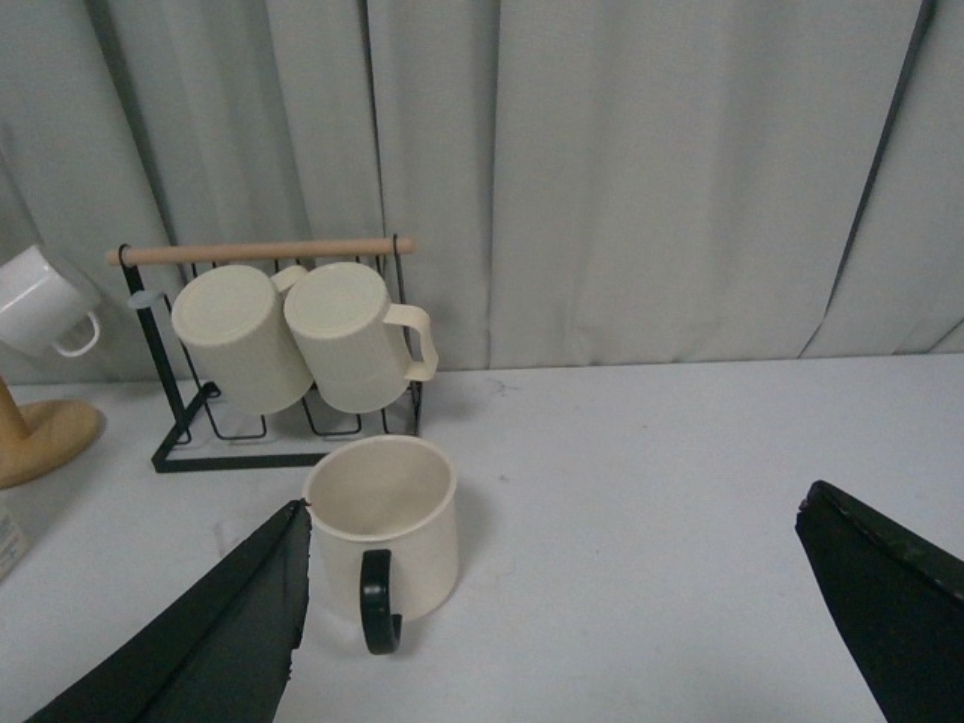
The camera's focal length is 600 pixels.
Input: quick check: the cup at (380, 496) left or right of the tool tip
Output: Left
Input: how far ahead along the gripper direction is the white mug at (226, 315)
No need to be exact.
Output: Approximately 31cm
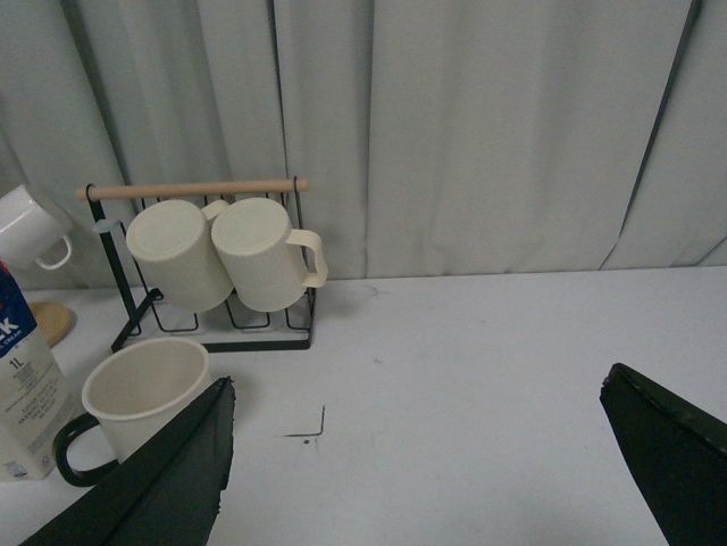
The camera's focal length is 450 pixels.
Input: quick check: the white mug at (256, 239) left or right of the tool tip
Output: Left
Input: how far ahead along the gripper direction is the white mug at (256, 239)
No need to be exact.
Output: Approximately 31cm
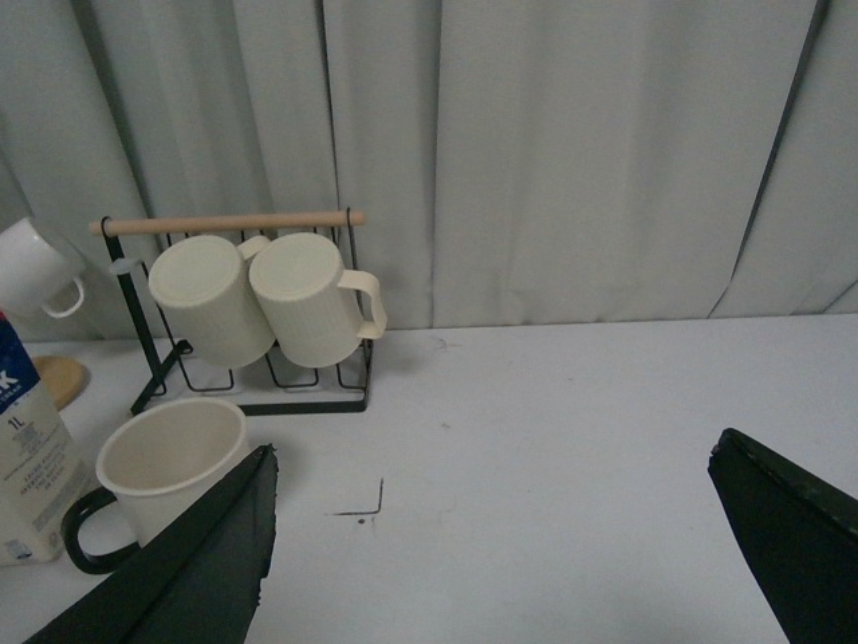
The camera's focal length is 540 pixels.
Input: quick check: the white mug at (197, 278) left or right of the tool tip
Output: Left
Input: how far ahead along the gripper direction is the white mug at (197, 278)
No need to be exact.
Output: Approximately 31cm
